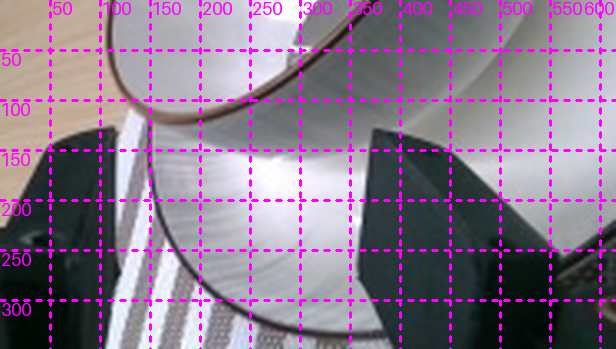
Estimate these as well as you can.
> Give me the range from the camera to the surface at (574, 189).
6.0 in
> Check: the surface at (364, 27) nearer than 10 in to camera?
yes
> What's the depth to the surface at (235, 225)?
8.3 in
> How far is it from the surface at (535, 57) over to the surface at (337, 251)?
2.7 in
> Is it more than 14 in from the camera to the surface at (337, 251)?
no
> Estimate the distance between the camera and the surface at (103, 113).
13.0 in
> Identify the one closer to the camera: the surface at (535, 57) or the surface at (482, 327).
the surface at (482, 327)
